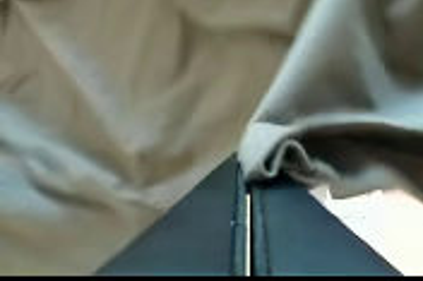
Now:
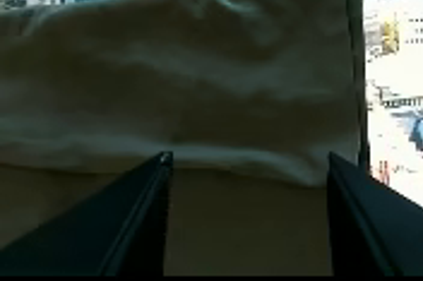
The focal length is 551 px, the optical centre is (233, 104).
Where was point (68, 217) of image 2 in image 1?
on the gripper
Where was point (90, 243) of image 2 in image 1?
on the gripper
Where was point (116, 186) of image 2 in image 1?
on the gripper
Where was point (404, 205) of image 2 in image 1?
on the gripper
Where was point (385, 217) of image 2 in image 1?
on the gripper
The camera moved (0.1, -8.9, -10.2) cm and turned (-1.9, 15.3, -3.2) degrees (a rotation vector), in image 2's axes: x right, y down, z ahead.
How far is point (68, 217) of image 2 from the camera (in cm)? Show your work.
Match in image 1: it moves with the camera, so can't triangulate
Depth by eye ≈ 15.0 cm
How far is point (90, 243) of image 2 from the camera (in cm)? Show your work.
Match in image 1: it moves with the camera, so can't triangulate
Depth by eye ≈ 13.9 cm
